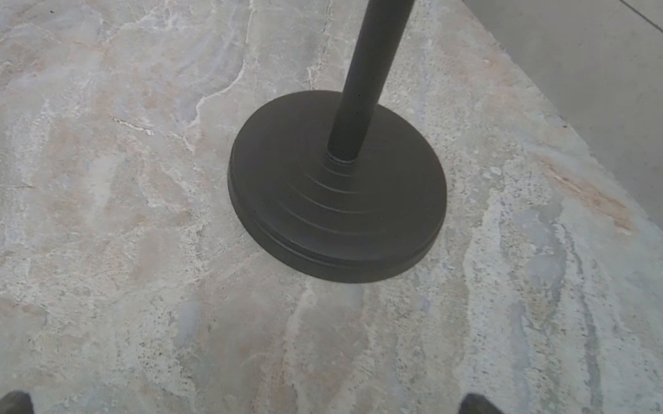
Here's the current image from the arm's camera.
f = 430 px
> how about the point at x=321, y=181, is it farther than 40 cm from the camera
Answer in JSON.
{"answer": false}
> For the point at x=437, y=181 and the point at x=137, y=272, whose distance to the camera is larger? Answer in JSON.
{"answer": "point at x=437, y=181"}
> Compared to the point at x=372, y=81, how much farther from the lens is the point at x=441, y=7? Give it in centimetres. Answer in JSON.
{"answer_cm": 19.1}
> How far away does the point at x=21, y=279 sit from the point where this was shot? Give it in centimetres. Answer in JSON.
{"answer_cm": 16.9}
